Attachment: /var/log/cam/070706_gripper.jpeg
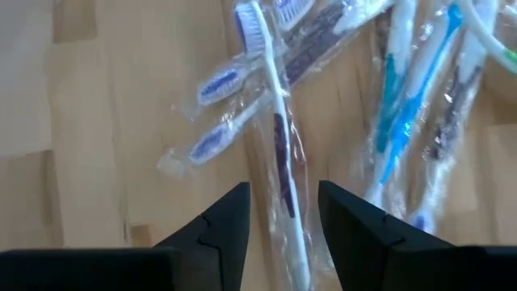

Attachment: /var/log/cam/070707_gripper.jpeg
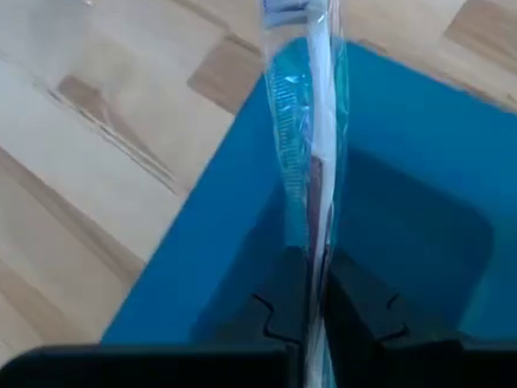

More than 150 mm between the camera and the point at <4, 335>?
yes
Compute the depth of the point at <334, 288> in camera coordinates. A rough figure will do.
Roughly 78 mm.
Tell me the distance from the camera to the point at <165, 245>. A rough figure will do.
125 mm from the camera.
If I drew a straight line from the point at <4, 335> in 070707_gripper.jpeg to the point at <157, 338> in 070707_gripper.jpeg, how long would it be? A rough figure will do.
Close to 119 mm.
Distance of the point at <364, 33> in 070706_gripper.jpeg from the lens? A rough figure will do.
Approximately 166 mm.
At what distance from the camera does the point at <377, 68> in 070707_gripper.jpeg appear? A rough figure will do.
131 mm.
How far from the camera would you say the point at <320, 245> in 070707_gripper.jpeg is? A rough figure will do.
Maybe 101 mm.
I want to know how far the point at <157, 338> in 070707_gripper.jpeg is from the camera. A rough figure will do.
Somewhere near 123 mm.
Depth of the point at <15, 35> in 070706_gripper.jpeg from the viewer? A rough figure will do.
174 mm.
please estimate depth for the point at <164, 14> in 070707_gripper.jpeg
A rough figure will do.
224 mm.
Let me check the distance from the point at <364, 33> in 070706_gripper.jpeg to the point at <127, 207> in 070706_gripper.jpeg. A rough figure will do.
It's about 188 mm.
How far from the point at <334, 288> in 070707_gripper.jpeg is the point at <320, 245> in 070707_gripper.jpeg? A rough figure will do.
roughly 24 mm
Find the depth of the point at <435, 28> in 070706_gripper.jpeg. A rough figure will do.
The point at <435, 28> in 070706_gripper.jpeg sits about 157 mm away.
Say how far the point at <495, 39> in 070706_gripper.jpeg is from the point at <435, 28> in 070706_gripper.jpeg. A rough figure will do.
Around 31 mm, point to point.
